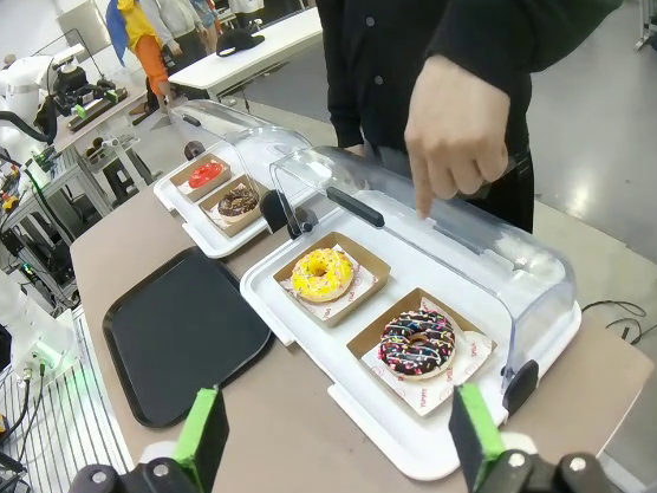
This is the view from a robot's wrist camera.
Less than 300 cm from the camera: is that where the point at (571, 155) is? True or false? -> True.
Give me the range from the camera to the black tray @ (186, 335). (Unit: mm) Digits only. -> 650
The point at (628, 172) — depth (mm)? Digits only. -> 1494
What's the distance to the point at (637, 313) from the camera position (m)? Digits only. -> 1.073
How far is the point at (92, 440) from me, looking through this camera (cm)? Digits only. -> 63.4
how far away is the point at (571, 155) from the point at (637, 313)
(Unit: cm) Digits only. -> 89.7
